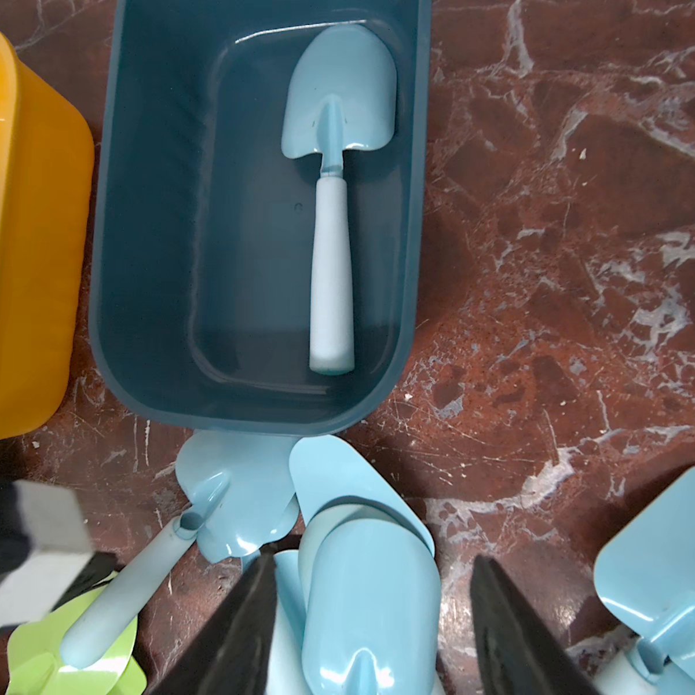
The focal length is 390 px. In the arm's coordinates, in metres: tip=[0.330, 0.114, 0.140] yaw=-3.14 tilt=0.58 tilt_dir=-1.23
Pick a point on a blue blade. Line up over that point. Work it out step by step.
Blue blade: pixel (369, 596)
Where the gripper would land: (424, 462)
Offset right in the image ≈ -0.025 m
Offset up in the image ≈ -0.061 m
Image right, in the arm's axes = (cos(yaw), sin(yaw)) = (cos(-3.14), sin(-3.14)) = (-1.000, -0.002)
Image up, in the arm's axes = (-sin(yaw), cos(yaw)) = (0.002, -1.000)
Move = offset right · image right + offset up · image up = -0.025 · (-1.000, -0.002) + (-0.061) · (0.002, -1.000) = (0.025, 0.061) m
New position = tip + move = (0.330, 0.114) + (0.025, 0.061) = (0.355, 0.175) m
Distance to move = √(0.025² + 0.061²) = 0.066 m
Lined up before the move (within 0.02 m)? 0.066 ≥ 0.02, so no
